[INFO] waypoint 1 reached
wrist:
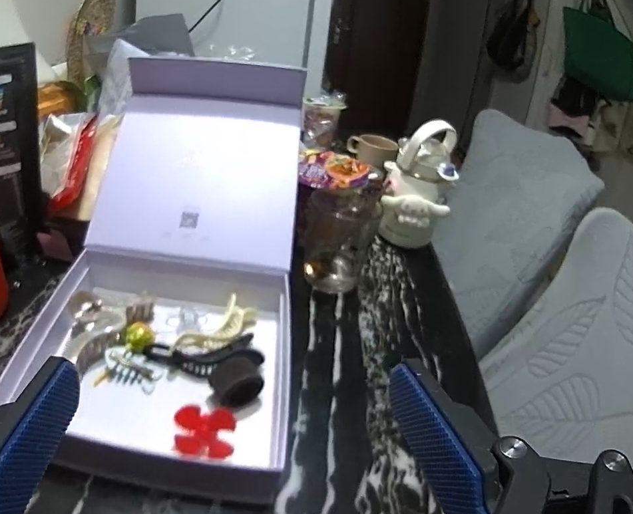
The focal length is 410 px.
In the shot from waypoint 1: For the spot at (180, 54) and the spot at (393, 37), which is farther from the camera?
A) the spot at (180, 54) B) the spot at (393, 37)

B

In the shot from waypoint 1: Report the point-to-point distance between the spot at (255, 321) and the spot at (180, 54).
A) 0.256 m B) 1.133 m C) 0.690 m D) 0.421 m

D

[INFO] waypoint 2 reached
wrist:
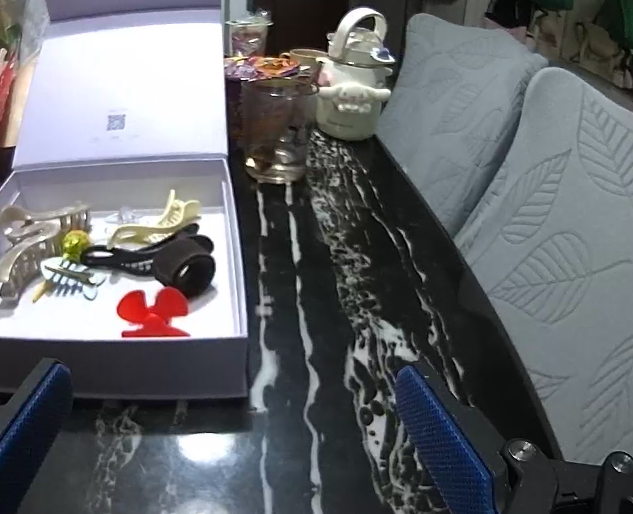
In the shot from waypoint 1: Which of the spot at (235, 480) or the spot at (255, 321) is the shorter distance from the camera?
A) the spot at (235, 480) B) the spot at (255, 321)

A

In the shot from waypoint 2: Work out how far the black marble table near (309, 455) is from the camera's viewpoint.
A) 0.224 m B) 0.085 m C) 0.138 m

A

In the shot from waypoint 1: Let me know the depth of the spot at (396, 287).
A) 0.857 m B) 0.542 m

B

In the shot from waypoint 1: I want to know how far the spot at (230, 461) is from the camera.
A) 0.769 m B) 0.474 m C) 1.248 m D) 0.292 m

D

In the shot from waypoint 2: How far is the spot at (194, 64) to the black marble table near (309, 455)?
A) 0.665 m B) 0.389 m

B

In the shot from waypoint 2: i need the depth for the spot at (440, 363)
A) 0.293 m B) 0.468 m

A

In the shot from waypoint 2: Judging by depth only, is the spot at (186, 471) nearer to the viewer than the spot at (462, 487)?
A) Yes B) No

B

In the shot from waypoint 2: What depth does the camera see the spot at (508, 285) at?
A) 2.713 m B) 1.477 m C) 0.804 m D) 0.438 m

D

